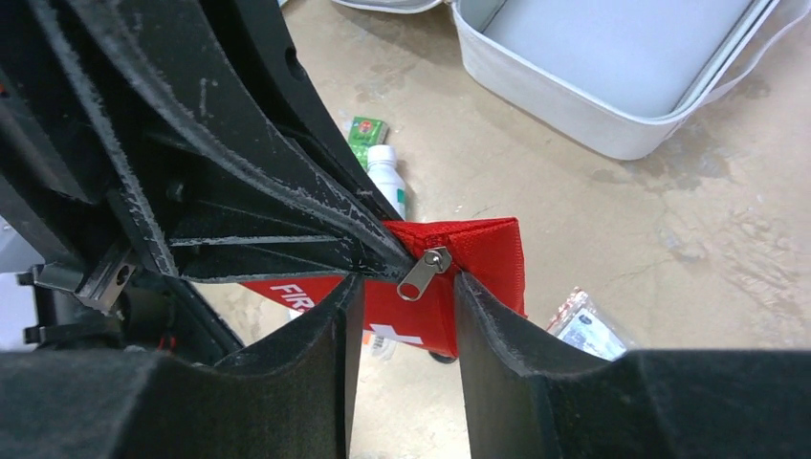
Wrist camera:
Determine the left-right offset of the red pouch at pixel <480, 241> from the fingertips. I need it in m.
right by 0.023 m
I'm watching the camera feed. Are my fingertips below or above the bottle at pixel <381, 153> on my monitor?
below
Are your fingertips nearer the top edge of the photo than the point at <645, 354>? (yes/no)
yes
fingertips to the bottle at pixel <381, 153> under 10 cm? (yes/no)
no
